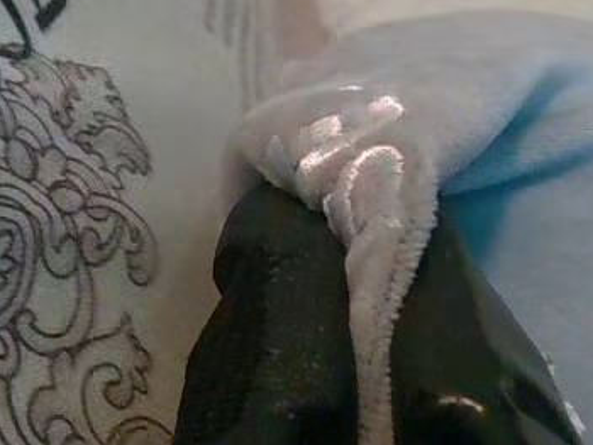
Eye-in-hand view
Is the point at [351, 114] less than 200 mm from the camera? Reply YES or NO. YES
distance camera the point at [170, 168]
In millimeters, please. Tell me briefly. The distance between the lens and the point at [170, 168] is 279 mm.
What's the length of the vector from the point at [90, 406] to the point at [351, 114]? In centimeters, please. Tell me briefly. distance from the point at [90, 406] to the point at [351, 114] is roughly 12.5 cm
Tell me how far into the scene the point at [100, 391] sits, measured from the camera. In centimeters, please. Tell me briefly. The range from the camera to the point at [100, 391] is 18.4 cm.
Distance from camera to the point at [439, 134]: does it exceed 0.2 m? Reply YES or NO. NO
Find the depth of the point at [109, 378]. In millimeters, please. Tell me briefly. The z-distance from the camera to the point at [109, 378] is 190 mm.
